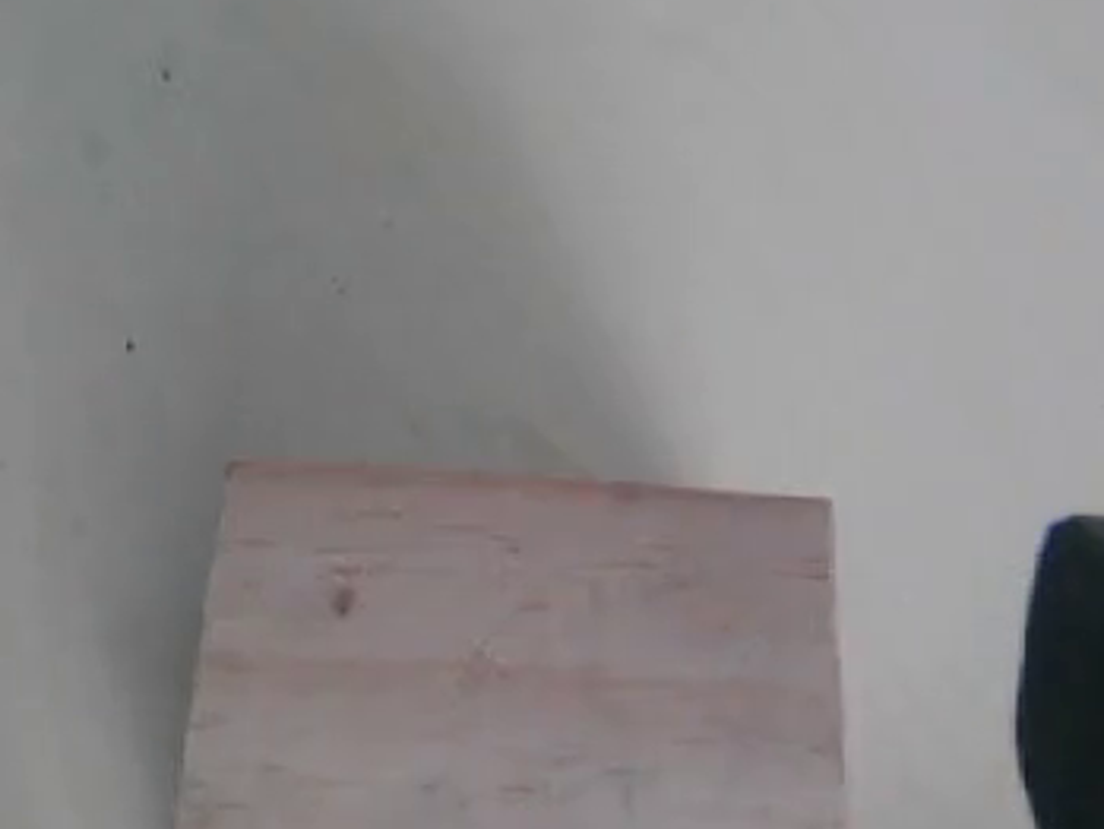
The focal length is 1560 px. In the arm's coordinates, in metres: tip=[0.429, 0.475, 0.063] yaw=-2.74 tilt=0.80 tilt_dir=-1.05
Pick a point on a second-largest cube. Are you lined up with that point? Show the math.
Second-largest cube: at (510, 732)
Going straight down, the gripper lands at: (492, 657)
Error right in the picture ≈ 0.002 m
Error up in the picture ≈ -0.006 m
Picture right, in the arm's axes = (cos(yaw), sin(yaw)) = (cos(-2.74), sin(-2.74)) = (-0.920, -0.391)
Picture up, in the arm's axes = (-sin(yaw), cos(yaw)) = (0.391, -0.920)
Move = error right × picture right + error up × picture up = 0.002 × (-0.920, -0.391) + (-0.006) × (0.391, -0.920) = (-0.004, 0.005) m
Target = tip + move = (0.429, 0.475) + (-0.004, 0.005) = (0.425, 0.480) m
Distance to move = √((-0.004)² + 0.005²) = 0.006 m
Lined up (within 0.02 m)? 0.006 < 0.02, so yes
